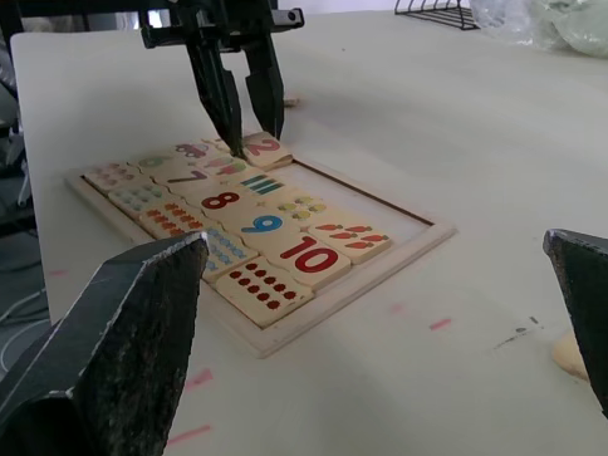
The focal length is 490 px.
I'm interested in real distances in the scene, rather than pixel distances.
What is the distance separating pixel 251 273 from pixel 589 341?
0.16 m

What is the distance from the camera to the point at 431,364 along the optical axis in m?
0.18

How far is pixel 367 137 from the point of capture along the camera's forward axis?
14.56 inches

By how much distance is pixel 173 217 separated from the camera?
265 millimetres

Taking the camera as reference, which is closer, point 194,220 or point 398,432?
point 398,432

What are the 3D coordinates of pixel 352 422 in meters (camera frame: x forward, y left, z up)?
(0.161, -0.016, -0.063)

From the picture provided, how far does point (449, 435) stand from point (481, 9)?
68.8cm

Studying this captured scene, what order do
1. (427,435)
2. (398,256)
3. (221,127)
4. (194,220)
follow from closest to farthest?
(427,435) < (398,256) < (194,220) < (221,127)

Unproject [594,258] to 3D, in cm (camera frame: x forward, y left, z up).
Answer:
(8.2, -5.0, -0.5)

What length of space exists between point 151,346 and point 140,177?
0.25 metres

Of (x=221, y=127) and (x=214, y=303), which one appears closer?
(x=214, y=303)

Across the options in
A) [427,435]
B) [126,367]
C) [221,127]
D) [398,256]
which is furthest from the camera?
[221,127]

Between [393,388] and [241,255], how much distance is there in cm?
9.7

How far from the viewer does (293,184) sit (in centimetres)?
30.4

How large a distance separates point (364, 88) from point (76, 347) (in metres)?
0.45

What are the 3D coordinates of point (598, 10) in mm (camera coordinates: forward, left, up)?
(562, -356, 263)

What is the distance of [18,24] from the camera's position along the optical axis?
1.24 meters

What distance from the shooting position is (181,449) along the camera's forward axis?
155 mm

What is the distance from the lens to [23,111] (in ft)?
1.43

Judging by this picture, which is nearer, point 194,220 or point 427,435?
point 427,435

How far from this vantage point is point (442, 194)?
0.29 meters

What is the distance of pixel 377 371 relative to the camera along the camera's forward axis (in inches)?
7.06

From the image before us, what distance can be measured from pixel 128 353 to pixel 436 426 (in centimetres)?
12.2
